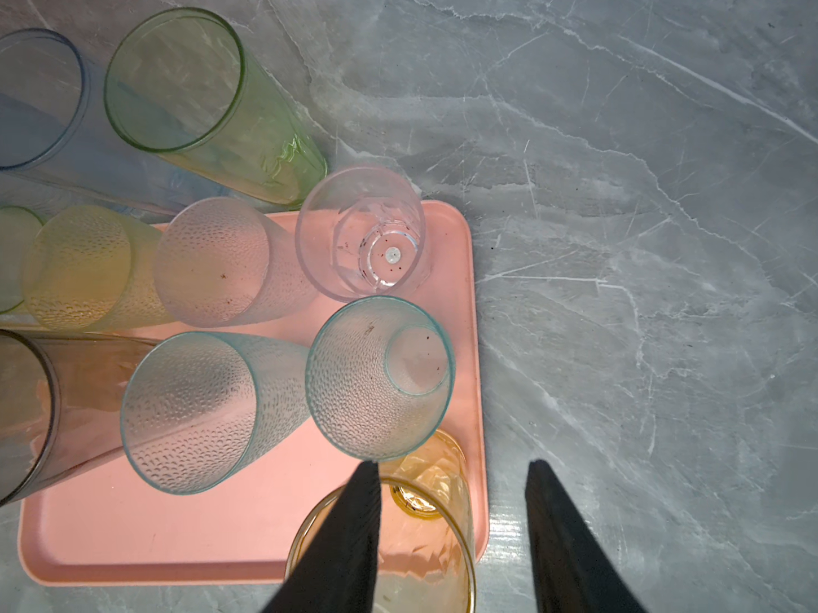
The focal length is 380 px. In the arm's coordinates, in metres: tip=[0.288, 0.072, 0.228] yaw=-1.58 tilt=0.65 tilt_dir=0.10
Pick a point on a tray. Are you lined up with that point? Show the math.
Tray: pixel (105, 532)
Spot straight below the gripper: (485, 385)
Gap right in the picture ≈ -0.313 m
Gap up in the picture ≈ -0.114 m
Picture right, in the arm's axes = (cos(yaw), sin(yaw)) = (cos(-1.58), sin(-1.58)) = (-0.009, -1.000)
Picture up, in the arm's axes = (-sin(yaw), cos(yaw)) = (1.000, -0.009)
Move = gap right × picture right + gap up × picture up = -0.313 × (-0.009, -1.000) + (-0.114) × (1.000, -0.009) = (-0.111, 0.314) m
Goal = tip + move = (0.288, 0.072) + (-0.111, 0.314) = (0.177, 0.386) m
Length of the move = √((-0.111)² + 0.314²) = 0.333 m
Lined up (within 0.02 m)? 0.333 ≥ 0.02, so no
